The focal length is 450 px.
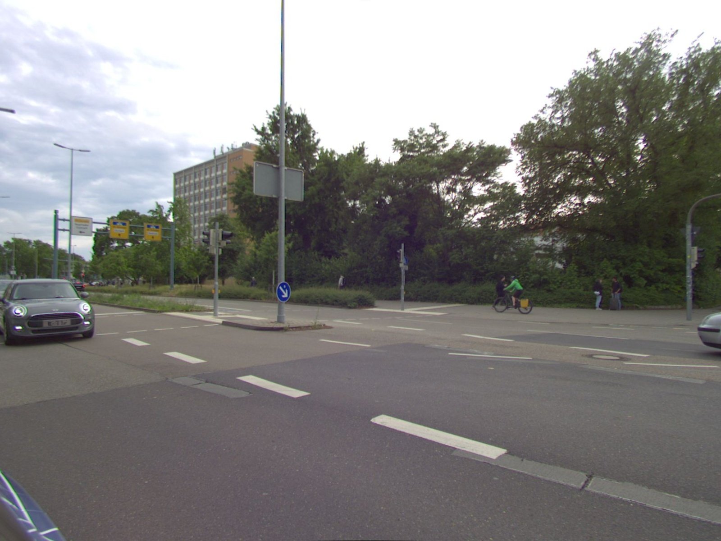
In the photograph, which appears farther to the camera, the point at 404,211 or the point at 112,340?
the point at 404,211

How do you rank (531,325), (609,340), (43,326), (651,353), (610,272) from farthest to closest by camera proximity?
(610,272), (531,325), (609,340), (43,326), (651,353)

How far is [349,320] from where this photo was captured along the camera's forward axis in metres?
17.9

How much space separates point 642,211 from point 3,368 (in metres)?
30.4

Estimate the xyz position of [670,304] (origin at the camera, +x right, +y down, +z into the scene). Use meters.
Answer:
(18.09, 1.94, 25.89)

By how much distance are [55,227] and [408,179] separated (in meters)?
33.4

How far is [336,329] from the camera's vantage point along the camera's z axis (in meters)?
13.5

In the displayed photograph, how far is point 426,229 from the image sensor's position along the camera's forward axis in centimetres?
3931

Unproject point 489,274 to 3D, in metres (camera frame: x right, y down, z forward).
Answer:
(8.17, 0.27, 28.28)

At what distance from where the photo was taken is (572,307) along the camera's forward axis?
979 inches

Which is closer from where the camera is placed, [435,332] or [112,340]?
[112,340]

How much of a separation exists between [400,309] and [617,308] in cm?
1168

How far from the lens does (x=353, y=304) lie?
25946mm

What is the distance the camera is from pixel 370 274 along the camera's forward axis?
1374 inches

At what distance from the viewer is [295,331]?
12.4 m

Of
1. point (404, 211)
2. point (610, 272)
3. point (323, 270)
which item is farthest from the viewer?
point (323, 270)

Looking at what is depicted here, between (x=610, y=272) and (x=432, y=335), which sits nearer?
(x=432, y=335)

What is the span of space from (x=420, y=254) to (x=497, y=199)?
307 inches

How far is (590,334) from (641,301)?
15.1m

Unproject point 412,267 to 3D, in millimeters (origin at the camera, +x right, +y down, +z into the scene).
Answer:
(3770, -253, 32420)

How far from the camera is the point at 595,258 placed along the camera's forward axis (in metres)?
28.0

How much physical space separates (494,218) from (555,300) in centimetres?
751

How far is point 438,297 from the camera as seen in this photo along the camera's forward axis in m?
29.1
